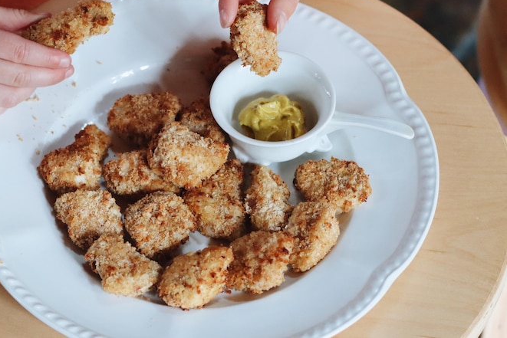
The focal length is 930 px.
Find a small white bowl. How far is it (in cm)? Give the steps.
Location: (296, 90)
Edges: (210, 99), (411, 128)
Size in the image = √((411 - 210)² + (128 - 99)²) = 203 px
True size ≈ 11.6 cm
Distance from the camera = focal length · true size / size in the image = 930 · 11.6 / 203 = 53.1 cm
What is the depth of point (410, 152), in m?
0.51
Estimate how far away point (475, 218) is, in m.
0.50
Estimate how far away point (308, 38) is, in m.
0.57
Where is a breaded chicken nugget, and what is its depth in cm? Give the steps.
Location: (72, 25)
Edges: (24, 37), (112, 12)
Size in the image = √((112 - 24)² + (37 - 12)²) = 91 px
True size ≈ 5.2 cm
Distance from the camera = focal length · true size / size in the image = 930 · 5.2 / 91 = 53.1 cm
